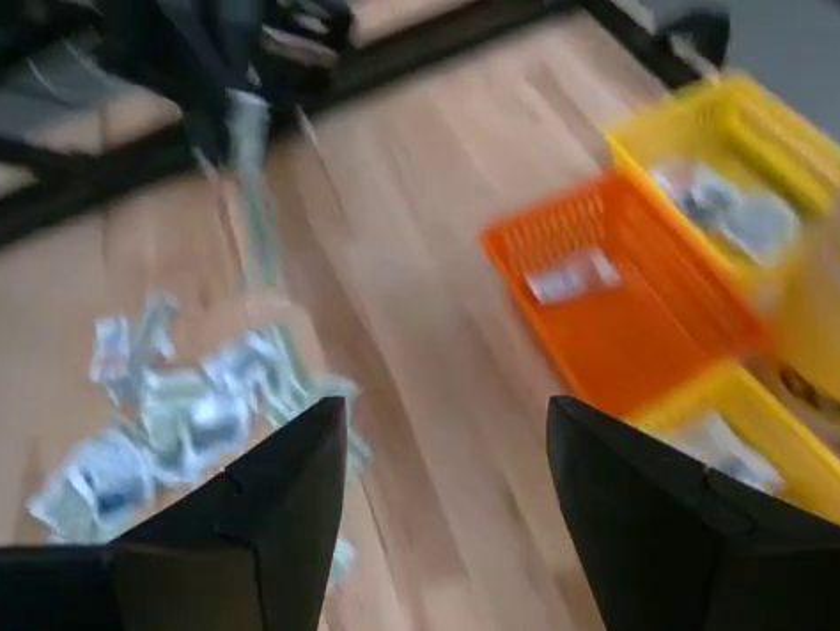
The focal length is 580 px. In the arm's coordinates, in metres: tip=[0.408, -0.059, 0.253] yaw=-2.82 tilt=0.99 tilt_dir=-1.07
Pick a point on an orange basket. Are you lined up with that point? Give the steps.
Orange basket: at (635, 335)
Where the gripper would land if lowered straight down: (538, 613)
Error right in the picture: about 0.086 m
Error up in the picture: about 0.165 m
Picture right, in the arm's axes = (cos(yaw), sin(yaw)) = (cos(-2.82), sin(-2.82)) = (-0.949, -0.316)
Picture up, in the arm's axes = (-sin(yaw), cos(yaw)) = (0.316, -0.949)
Move = error right * picture right + error up * picture up = 0.086 * (-0.949, -0.316) + 0.165 * (0.316, -0.949) = (-0.029, -0.184) m
Target = tip + move = (0.408, -0.059) + (-0.029, -0.184) = (0.379, -0.243) m
Distance to move = sqrt((-0.029)^2 + (-0.184)^2) = 0.186 m
Lined up (within 0.02 m)? 0.186 >= 0.02, so no
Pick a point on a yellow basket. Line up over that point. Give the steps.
Yellow basket: at (828, 490)
Where the gripper would land if lowered straight down: (538, 613)
Error right in the picture: about 0.149 m
Error up in the picture: about 0.045 m
Picture right, in the arm's axes = (cos(yaw), sin(yaw)) = (cos(-2.82), sin(-2.82)) = (-0.949, -0.316)
Picture up, in the arm's axes = (-sin(yaw), cos(yaw)) = (0.316, -0.949)
Move = error right * picture right + error up * picture up = 0.149 * (-0.949, -0.316) + 0.045 * (0.316, -0.949) = (-0.127, -0.090) m
Target = tip + move = (0.408, -0.059) + (-0.127, -0.090) = (0.281, -0.149) m
Distance to move = sqrt((-0.127)^2 + (-0.090)^2) = 0.156 m
Lined up to begin with (within 0.02 m)? 0.156 >= 0.02, so no
